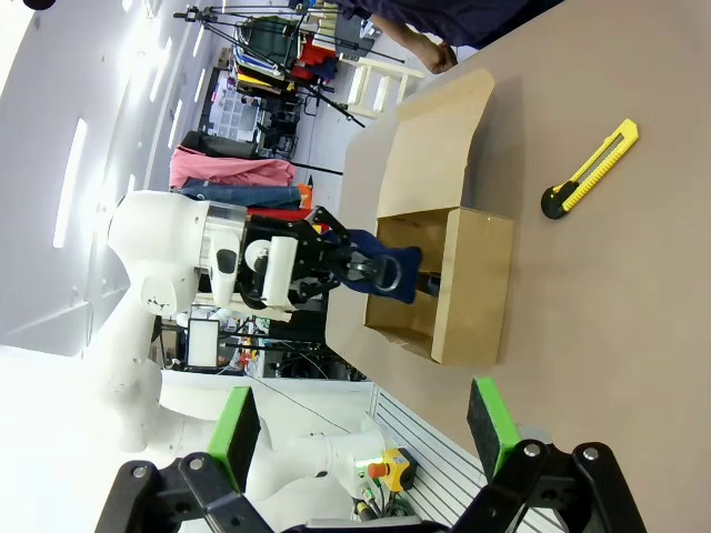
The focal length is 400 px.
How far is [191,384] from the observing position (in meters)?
1.603

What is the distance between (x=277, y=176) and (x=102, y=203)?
9.683 ft

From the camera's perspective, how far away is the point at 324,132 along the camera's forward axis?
493.6cm

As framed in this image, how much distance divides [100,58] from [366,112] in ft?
8.326

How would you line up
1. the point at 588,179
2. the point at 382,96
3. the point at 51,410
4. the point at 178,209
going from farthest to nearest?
1. the point at 382,96
2. the point at 51,410
3. the point at 178,209
4. the point at 588,179

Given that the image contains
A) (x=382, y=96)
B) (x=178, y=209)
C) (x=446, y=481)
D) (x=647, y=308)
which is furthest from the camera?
(x=382, y=96)

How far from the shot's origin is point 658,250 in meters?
0.278

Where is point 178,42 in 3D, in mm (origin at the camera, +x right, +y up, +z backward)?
(-2768, 3605, -5075)

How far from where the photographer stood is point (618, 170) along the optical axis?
323mm

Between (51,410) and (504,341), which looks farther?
(51,410)

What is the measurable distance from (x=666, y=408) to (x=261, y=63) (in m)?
4.855

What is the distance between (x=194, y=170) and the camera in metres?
2.034

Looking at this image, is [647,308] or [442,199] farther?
[442,199]

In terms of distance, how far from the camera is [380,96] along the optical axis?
2916mm

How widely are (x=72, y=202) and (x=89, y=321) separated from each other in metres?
1.486

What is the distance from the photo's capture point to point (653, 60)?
269 mm

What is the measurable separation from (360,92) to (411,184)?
8.041 feet

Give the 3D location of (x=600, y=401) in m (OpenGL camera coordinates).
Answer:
(0.229, -0.119, -0.319)

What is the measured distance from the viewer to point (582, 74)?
0.362m

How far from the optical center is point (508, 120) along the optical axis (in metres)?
0.488

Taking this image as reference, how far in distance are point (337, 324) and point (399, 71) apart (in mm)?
2323

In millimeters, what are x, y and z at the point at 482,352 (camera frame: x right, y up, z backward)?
(152, -93, -465)

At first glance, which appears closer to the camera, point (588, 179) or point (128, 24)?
point (588, 179)
